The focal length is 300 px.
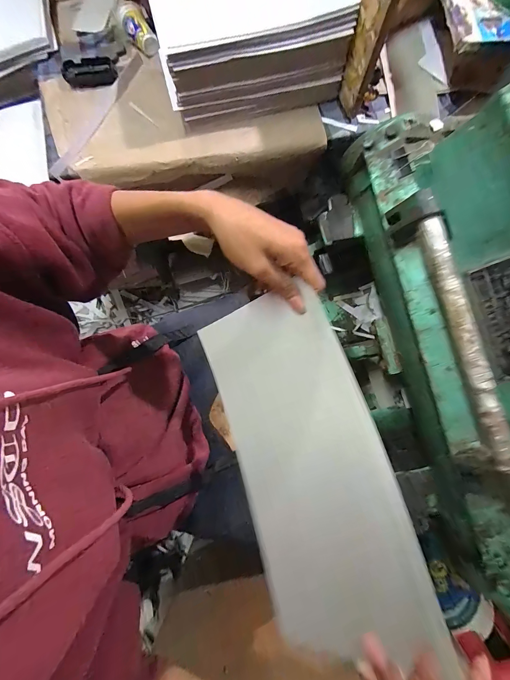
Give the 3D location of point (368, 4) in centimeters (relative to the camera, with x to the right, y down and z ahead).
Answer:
(20.2, -59.2, 47.0)

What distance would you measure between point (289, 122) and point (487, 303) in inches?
21.71

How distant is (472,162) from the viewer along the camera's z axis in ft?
1.427

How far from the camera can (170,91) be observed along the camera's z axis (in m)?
0.563

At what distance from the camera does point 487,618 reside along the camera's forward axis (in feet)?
2.911

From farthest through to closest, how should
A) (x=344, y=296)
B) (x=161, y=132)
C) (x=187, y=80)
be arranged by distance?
(x=344, y=296) > (x=161, y=132) > (x=187, y=80)

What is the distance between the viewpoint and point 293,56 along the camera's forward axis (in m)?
0.546

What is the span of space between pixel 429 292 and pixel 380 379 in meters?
0.485

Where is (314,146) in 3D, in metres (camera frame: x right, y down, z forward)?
(0.141, -0.453, 0.649)

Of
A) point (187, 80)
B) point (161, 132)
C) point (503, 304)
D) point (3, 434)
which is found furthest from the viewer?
point (161, 132)

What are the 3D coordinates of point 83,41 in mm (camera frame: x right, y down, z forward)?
(-417, -733, 684)

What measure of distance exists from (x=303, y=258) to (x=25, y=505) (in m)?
0.281

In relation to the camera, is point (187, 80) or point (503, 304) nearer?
point (503, 304)

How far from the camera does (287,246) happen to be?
10.66 inches

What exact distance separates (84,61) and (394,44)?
0.746m

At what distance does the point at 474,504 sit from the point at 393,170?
541 mm

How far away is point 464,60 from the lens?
0.601m

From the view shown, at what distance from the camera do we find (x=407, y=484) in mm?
577

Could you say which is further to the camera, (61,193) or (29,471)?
(61,193)

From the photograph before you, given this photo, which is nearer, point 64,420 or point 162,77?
point 64,420

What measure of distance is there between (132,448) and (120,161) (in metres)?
0.610

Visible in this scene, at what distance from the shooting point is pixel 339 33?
1.713ft

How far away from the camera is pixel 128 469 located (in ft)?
1.282
